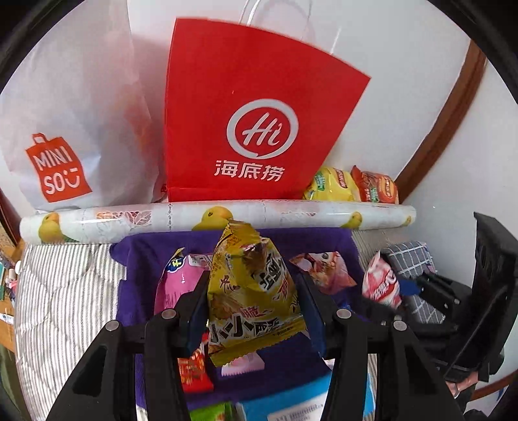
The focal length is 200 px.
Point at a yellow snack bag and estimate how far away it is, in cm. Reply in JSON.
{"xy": [253, 291], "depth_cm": 8.7}
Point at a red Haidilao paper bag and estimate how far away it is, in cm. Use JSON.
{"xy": [253, 113], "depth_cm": 19.1}
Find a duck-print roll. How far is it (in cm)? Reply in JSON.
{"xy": [210, 215], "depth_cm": 23.9}
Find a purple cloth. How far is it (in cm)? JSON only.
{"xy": [146, 256], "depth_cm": 21.8}
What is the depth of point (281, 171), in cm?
27.4
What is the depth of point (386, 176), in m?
0.48
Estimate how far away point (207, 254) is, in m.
0.24
